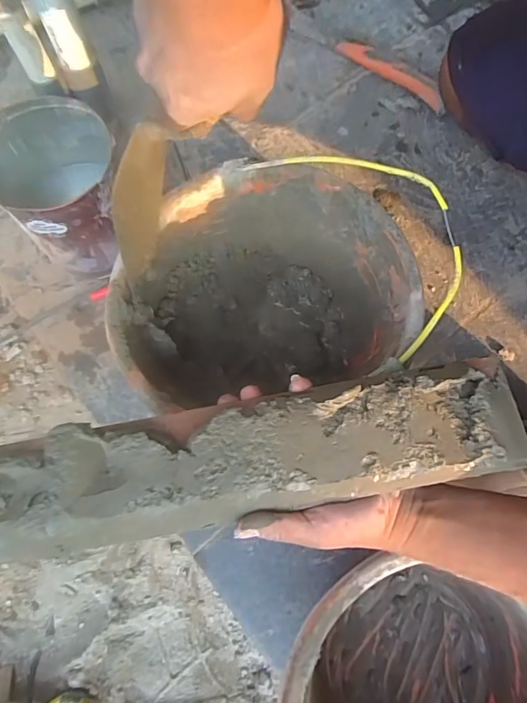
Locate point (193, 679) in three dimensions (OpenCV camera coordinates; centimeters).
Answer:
(-8.5, 40.1, 56.2)

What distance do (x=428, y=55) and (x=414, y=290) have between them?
53.7cm

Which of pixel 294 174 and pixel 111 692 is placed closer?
pixel 294 174

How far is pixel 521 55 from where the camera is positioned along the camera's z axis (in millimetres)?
471

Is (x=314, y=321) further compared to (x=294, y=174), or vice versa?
(x=314, y=321)

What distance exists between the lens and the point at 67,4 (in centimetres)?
50.5

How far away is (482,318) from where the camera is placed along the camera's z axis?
609 millimetres

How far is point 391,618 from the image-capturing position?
513 mm

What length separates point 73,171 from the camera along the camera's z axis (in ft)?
2.02

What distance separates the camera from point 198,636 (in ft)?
1.87

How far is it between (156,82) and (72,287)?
429 millimetres

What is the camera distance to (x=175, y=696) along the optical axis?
0.56m

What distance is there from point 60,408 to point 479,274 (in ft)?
1.95

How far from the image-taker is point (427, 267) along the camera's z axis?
2.075ft

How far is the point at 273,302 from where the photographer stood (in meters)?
0.58

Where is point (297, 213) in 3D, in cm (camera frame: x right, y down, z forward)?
(3.7, -15.0, 49.9)

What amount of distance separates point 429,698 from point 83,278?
2.129ft

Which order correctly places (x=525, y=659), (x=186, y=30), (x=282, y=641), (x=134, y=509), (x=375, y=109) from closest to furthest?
(x=186, y=30) → (x=134, y=509) → (x=525, y=659) → (x=282, y=641) → (x=375, y=109)

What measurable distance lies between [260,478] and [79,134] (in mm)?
503

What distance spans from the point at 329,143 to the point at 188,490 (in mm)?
571

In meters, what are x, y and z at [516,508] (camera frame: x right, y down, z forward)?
(0.173, 0.107, 0.312)

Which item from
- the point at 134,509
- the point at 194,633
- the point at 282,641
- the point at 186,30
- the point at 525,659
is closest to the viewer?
the point at 186,30

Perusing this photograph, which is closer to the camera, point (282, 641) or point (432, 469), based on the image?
point (432, 469)
